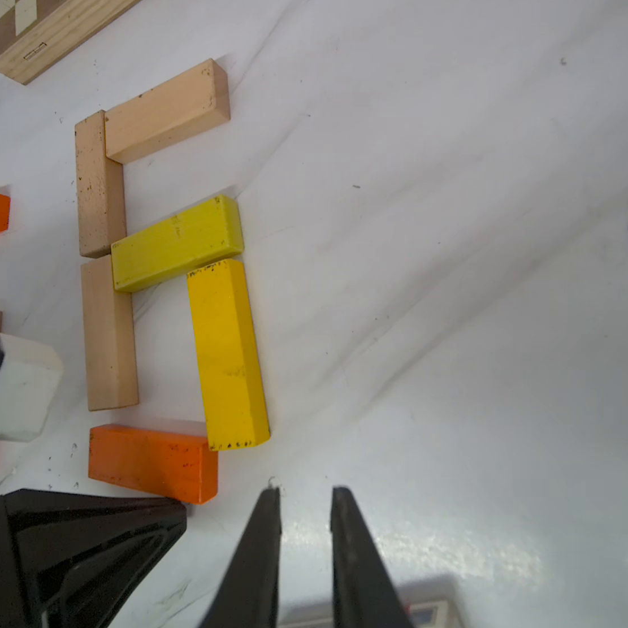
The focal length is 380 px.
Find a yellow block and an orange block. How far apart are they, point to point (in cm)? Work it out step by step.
Yellow block: pixel (233, 394), depth ≈ 19.4 cm
Orange block: pixel (161, 463), depth ≈ 21.0 cm
Gap in the image plane ≈ 5.8 cm
Depth gap = 21.0 − 19.4 = 1.6 cm
Distance = √(gap in the image plane² + depth gap²) = √(5.8² + 1.6²) = 6.0 cm
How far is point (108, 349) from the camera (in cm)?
23.4
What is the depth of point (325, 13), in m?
0.20
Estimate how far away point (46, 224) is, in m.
0.29
